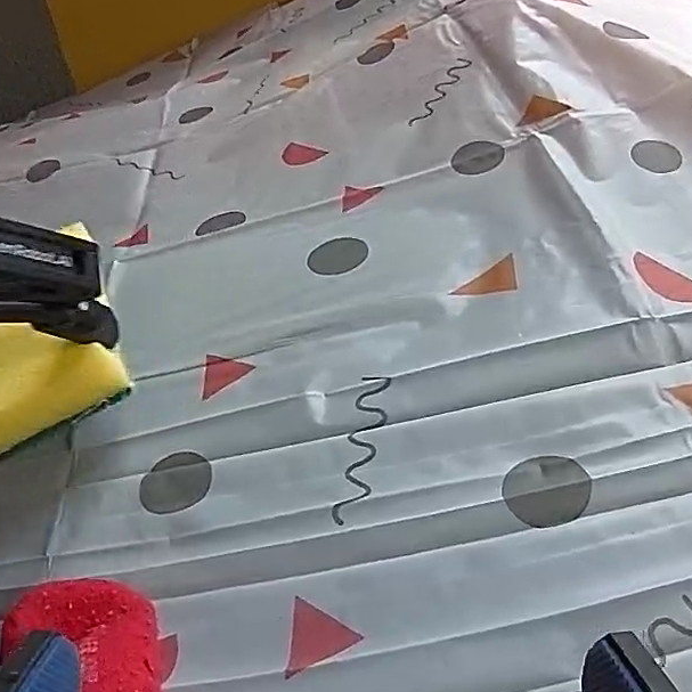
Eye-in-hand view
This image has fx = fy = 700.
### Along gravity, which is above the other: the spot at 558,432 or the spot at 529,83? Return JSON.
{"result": "spot at 529,83"}

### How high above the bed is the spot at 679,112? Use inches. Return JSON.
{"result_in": 1.0}

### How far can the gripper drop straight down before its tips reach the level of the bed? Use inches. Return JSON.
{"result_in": 3.1}

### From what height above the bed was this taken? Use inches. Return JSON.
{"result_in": 7.8}

